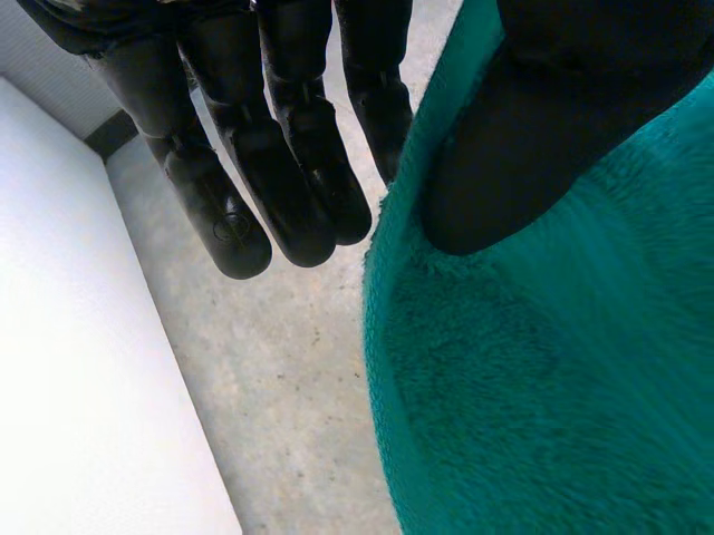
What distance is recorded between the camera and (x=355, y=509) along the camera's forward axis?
0.54 metres

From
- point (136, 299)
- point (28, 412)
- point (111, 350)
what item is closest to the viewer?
point (28, 412)

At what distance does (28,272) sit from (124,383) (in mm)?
196

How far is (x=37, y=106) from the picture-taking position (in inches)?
38.01

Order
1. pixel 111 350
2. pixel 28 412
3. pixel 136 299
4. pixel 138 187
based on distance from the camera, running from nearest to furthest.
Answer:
pixel 28 412, pixel 111 350, pixel 136 299, pixel 138 187

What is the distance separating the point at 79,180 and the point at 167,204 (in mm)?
184

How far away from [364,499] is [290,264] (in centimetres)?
38.3

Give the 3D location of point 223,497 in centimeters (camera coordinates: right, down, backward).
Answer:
(-18.6, 31.4, -60.2)

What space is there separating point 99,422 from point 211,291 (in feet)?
1.05

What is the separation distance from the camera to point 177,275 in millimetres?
846

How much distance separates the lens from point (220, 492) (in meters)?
0.61

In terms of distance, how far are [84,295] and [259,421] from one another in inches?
12.82

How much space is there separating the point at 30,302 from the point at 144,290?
0.960ft

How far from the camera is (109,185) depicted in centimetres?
106.7

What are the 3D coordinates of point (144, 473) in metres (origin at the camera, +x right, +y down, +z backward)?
(-0.254, 0.241, -0.517)

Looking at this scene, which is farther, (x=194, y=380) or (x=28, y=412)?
(x=194, y=380)

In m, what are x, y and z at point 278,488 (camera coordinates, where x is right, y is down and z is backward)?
(-0.107, 0.293, -0.586)

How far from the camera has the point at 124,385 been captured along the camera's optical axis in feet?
1.95

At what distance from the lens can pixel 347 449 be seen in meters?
0.57

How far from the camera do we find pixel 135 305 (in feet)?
2.52

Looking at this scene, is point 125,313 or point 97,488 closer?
point 97,488

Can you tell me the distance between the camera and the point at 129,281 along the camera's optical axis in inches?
32.17

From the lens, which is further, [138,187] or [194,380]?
[138,187]
